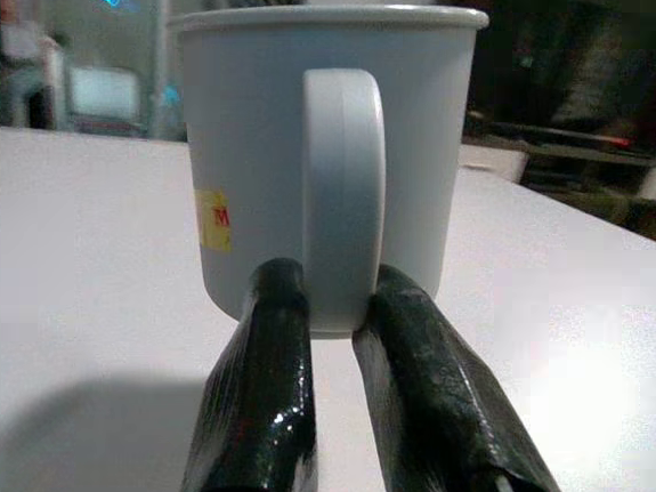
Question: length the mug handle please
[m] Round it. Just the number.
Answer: 0.05

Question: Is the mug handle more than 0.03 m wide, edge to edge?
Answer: No.

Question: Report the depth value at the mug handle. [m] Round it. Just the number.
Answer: 0.08

